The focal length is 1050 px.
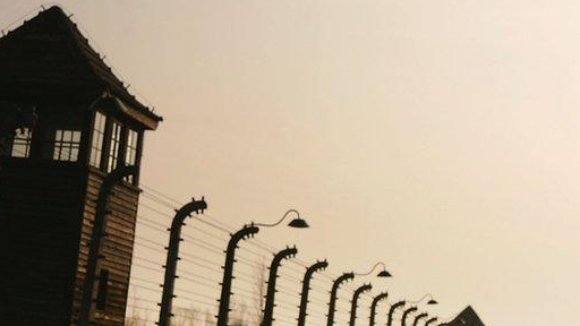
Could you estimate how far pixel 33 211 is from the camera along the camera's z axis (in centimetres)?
2335

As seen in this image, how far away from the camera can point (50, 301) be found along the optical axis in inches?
892

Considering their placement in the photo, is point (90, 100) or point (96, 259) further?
point (90, 100)

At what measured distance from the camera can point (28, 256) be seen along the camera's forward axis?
23097mm

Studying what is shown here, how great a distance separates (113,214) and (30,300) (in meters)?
2.94

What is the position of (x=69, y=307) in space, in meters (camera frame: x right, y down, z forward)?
(-4.76, 3.12, 22.52)

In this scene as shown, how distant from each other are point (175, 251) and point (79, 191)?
703 cm

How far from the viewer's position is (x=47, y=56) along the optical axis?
82.8 feet

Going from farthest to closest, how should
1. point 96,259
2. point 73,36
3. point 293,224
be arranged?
point 73,36 > point 293,224 > point 96,259

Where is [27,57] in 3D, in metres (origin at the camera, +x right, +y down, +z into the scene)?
(-6.36, -2.57, 25.17)

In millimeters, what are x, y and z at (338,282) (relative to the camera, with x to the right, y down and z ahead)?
(1175, 2931, 25819)

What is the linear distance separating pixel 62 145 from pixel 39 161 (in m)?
0.66

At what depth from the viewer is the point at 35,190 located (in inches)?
923

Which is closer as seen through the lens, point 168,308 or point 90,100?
point 168,308

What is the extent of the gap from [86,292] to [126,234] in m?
10.0

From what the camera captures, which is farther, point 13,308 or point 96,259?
point 13,308

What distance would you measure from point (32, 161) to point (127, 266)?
3972 mm

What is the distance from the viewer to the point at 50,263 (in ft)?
75.2

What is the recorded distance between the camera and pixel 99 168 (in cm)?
2408

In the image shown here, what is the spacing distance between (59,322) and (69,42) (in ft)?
23.1

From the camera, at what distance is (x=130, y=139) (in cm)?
2611

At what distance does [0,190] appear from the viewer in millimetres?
23521

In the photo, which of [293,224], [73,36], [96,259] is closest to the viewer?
[96,259]
